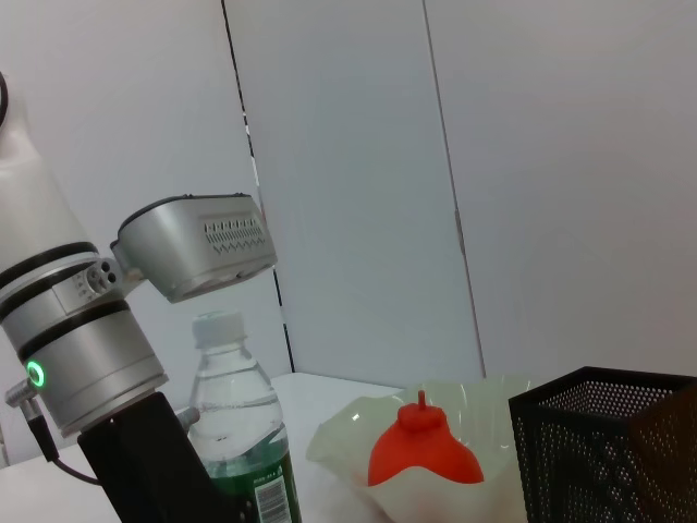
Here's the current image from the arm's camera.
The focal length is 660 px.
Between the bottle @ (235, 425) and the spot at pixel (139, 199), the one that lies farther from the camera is the spot at pixel (139, 199).
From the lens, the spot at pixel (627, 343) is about five hundred seventy-seven millimetres away.
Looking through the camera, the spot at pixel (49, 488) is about six hundred ninety-one millimetres away.
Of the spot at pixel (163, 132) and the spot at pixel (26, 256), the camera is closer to the spot at pixel (26, 256).
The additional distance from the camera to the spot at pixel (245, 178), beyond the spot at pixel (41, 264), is six hundred ninety millimetres.
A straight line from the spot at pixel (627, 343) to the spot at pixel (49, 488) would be five hundred eighty-nine millimetres long.
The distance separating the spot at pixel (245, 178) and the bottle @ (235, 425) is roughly six hundred forty-six millimetres.
